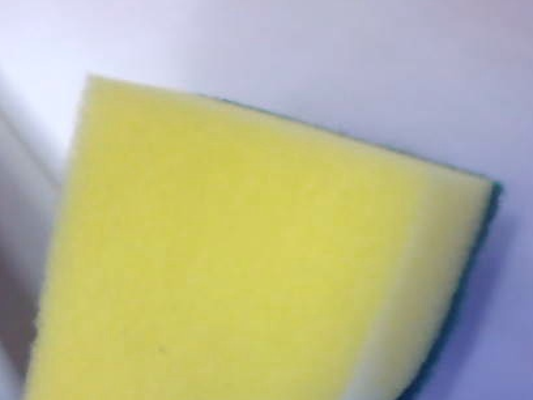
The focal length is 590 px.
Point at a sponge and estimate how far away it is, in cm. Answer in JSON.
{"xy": [220, 326], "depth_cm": 9.3}
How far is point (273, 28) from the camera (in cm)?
13.7
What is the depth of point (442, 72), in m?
0.117
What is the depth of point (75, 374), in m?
0.103
